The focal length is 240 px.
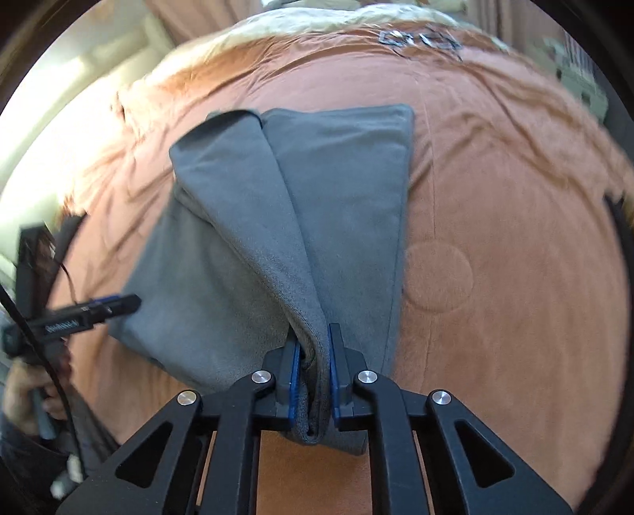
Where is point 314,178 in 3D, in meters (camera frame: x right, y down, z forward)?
(-0.002, -0.087, 0.231)

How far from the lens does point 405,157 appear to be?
0.22 m

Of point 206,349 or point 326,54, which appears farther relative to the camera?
point 326,54

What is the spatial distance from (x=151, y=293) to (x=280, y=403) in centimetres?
21.0

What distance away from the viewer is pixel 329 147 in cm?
24.5

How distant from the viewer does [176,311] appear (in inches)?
7.59

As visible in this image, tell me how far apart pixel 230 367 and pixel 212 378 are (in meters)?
0.02

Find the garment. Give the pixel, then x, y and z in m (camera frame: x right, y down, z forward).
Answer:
[345,190], at (0.026, -0.070, 0.217)

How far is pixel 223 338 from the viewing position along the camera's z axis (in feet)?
0.56

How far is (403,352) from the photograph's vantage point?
0.545ft

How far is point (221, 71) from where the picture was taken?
1.989ft

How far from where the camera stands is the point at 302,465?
0.481 feet

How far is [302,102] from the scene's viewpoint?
352 mm

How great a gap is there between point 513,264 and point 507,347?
7.2cm

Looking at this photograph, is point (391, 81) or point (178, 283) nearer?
point (178, 283)

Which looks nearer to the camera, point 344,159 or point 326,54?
point 344,159

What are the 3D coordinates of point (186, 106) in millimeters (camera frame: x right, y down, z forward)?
(-389, -486, 564)

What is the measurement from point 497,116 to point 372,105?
0.19 metres
